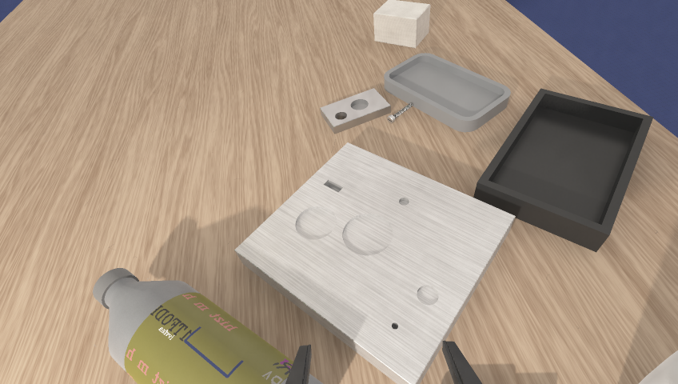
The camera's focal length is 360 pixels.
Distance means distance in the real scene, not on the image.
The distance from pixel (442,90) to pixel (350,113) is 5 inches.
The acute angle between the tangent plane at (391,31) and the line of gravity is 0 degrees.
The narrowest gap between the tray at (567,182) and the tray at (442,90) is 1 inch.
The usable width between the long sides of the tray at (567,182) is 4 inches.
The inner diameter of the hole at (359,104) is 1 inch.
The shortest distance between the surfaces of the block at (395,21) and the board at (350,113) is 5 inches.
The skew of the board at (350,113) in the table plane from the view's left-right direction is 24 degrees.
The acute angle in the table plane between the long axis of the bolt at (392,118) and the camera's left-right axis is 42 degrees.
